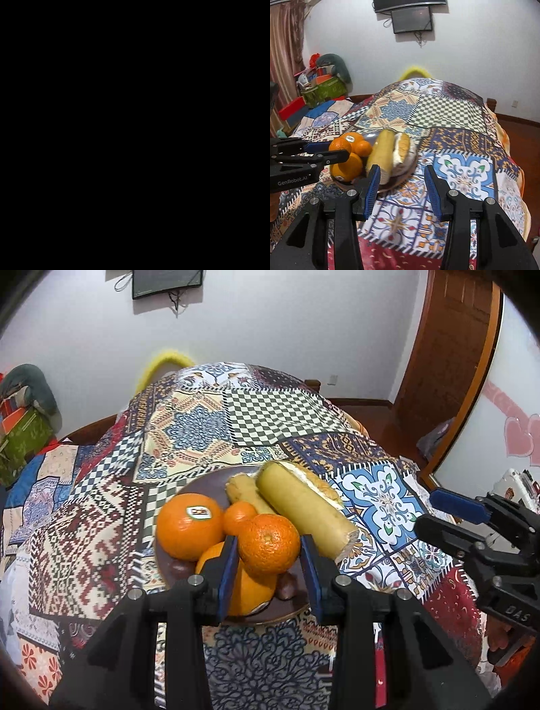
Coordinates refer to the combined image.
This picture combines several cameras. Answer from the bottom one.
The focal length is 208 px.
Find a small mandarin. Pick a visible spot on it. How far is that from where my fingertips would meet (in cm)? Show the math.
Where the fingertips would meet: at (270, 542), depth ≈ 13.1 cm
Small mandarin: at (239, 517), depth ≈ 16.9 cm
Forward = object depth - fingertip depth = 16.9 - 13.1 = 3.8 cm
Right of the fingertips ≈ -2.5 cm
Down from the fingertips ≈ -1.1 cm
Distance = sqrt(forward^2 + right^2 + down^2) = sqrt(3.8^2 + (-2.5)^2 + (-1.1)^2) = 4.7 cm
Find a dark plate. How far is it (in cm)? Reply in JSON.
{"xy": [204, 488], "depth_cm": 23.9}
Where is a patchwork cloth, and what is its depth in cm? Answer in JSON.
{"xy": [276, 419], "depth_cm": 42.3}
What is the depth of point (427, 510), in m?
0.260
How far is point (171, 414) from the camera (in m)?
0.354
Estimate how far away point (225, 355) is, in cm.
111.5
